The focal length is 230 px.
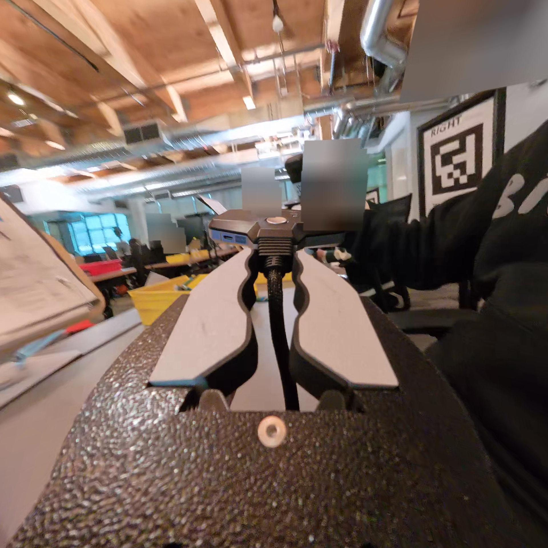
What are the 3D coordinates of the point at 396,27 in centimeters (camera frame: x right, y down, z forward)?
(161.2, -323.7, 301.7)

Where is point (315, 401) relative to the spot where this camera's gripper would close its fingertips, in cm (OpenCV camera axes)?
(5.2, 16.7, 14.0)

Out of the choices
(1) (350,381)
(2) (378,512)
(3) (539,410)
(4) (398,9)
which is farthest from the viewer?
(4) (398,9)

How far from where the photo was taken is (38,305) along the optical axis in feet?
1.387

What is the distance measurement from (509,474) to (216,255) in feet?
12.268

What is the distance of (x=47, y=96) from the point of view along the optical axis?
3.028 m

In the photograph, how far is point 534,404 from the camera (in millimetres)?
205

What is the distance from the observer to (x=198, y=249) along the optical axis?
413.0cm

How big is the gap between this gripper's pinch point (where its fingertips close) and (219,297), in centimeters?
6.0

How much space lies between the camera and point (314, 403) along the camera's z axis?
279 millimetres

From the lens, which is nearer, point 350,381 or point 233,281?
point 350,381

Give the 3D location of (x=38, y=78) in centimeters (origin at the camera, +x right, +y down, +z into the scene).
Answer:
(-299.6, -249.2, 292.4)

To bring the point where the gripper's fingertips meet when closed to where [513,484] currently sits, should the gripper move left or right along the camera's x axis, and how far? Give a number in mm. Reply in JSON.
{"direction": "right", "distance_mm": 213}

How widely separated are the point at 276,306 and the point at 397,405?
0.226 feet

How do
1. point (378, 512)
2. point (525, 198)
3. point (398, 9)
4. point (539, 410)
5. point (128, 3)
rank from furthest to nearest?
1. point (398, 9)
2. point (128, 3)
3. point (525, 198)
4. point (539, 410)
5. point (378, 512)

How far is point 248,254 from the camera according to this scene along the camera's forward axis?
120 millimetres

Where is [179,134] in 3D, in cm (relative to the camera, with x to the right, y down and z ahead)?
(-149.5, -220.8, 363.4)

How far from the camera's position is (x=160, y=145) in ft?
12.318

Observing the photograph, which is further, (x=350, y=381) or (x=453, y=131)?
(x=453, y=131)

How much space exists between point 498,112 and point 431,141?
176 millimetres

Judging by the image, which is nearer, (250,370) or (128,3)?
(250,370)

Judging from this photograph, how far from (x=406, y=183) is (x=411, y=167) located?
0.360 meters

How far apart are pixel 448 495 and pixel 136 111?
5.715 meters

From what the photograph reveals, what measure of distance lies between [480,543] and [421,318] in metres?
0.585

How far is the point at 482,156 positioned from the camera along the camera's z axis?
57.8 centimetres

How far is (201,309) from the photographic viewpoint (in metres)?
0.086

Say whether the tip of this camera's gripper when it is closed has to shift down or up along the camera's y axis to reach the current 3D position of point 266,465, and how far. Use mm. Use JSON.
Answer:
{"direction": "down", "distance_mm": 48}
